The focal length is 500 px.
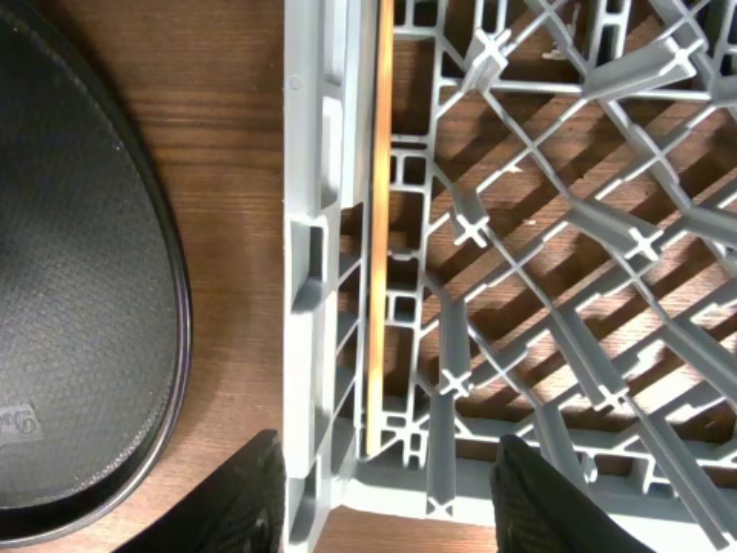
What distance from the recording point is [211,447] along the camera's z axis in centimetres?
31.3

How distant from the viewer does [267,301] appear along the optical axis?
280 mm

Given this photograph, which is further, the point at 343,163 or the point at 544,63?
the point at 544,63

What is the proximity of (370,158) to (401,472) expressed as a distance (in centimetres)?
16.6

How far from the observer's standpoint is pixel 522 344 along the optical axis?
242 mm

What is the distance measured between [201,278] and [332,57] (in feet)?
0.517

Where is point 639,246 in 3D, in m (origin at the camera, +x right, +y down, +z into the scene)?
(0.083, -0.009, 0.149)

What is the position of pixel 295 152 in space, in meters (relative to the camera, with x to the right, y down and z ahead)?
(-0.022, -0.037, 0.152)

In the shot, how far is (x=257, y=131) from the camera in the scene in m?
0.256

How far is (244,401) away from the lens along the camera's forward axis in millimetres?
300

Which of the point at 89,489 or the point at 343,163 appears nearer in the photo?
the point at 343,163

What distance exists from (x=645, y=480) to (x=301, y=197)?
0.767 feet

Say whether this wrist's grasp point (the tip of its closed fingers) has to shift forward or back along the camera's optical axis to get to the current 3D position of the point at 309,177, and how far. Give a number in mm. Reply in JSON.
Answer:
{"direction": "forward", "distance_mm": 60}

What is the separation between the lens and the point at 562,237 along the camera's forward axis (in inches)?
9.59

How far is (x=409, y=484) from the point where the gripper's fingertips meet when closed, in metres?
0.186

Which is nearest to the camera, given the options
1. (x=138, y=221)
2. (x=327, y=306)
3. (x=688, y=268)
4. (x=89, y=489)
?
(x=327, y=306)

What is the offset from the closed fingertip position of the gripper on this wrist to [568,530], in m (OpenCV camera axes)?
(0.021, -0.004, -0.036)

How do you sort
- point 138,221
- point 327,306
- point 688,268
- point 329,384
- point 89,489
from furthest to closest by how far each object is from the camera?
point 89,489 > point 138,221 > point 688,268 > point 329,384 > point 327,306

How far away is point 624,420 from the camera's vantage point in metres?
0.262

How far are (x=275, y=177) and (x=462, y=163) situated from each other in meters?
0.096

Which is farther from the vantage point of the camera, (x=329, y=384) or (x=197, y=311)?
(x=197, y=311)

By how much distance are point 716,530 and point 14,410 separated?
15.17 inches

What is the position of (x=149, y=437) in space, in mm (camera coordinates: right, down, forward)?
(-134, 98, 309)

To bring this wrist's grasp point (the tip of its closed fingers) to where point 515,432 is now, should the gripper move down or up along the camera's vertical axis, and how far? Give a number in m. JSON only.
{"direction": "down", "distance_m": 0.046}

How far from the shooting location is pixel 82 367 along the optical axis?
12.05 inches

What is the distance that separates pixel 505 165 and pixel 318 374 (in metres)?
0.119

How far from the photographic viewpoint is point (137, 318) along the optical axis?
0.290 m
